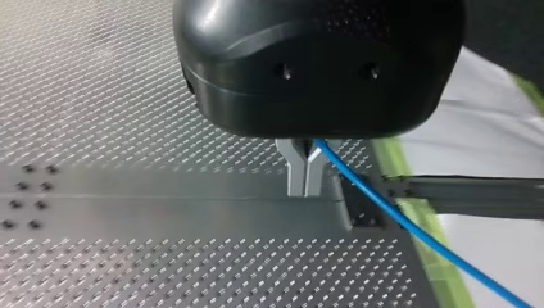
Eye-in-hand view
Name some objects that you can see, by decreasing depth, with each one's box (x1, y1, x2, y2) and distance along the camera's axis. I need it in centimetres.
- white sheet: [400, 49, 544, 308]; 77.7 cm
- black metal bar: [387, 176, 544, 219]; 65.6 cm
- green tape: [372, 139, 475, 308]; 52.2 cm

